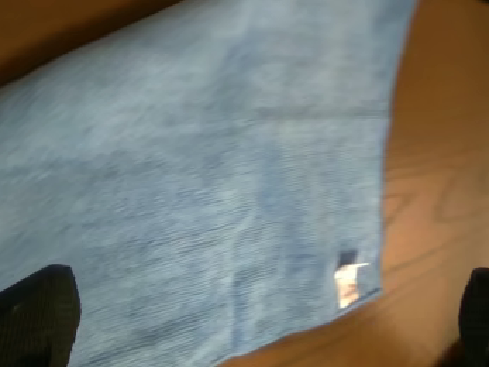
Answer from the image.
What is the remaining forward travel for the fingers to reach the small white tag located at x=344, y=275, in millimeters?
187 millimeters from the fingertips.
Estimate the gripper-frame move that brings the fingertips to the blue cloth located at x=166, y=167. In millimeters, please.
Measured from the fingertips in the gripper frame, the blue cloth located at x=166, y=167 lies 50 millimeters left, 49 millimeters down and 130 millimeters forward.
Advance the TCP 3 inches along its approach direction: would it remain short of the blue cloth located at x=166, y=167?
Yes.
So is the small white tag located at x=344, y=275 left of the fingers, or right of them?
Confirmed: right.
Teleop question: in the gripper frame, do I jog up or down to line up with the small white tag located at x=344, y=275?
In the tool frame, pointing straight at the small white tag located at x=344, y=275 requires the gripper to move down.
